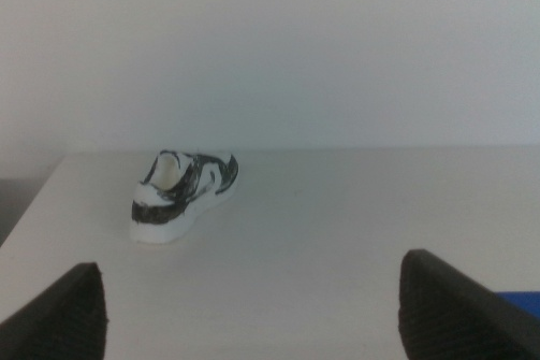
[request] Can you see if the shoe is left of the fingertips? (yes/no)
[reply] Yes
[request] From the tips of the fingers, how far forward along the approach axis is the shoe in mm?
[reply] 346
